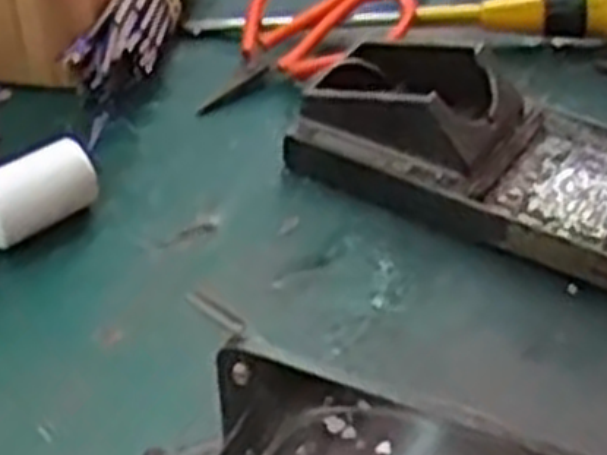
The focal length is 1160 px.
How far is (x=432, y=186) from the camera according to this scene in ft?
1.517

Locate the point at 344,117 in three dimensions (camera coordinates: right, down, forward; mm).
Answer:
(17, -45, 483)

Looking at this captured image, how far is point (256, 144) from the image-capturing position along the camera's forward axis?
509 mm

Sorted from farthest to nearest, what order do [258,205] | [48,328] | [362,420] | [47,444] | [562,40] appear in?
1. [562,40]
2. [258,205]
3. [48,328]
4. [47,444]
5. [362,420]

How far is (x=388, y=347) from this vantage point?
0.427m

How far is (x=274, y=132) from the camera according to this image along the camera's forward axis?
513 millimetres

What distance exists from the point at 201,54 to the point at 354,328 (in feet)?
0.638

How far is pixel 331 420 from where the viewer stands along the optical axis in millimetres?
257

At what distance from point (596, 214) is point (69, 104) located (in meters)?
0.240

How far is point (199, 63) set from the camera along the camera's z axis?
1.850ft

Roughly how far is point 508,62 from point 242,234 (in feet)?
0.563

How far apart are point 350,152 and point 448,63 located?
0.060m

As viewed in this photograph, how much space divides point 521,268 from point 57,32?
0.232 meters

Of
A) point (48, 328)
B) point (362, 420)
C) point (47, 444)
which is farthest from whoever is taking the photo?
point (48, 328)

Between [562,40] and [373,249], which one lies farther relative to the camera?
[562,40]

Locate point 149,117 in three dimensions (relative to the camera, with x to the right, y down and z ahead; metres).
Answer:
(-0.068, -0.049, 0.529)

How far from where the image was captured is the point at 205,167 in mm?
501

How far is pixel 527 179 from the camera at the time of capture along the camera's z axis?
0.484 metres

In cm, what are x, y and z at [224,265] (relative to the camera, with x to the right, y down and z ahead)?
(-3.1, 1.5, 45.7)

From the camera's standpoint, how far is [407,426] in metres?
0.247

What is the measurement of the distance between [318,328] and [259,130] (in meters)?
0.122

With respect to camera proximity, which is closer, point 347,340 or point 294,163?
point 347,340

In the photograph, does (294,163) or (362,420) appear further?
(294,163)
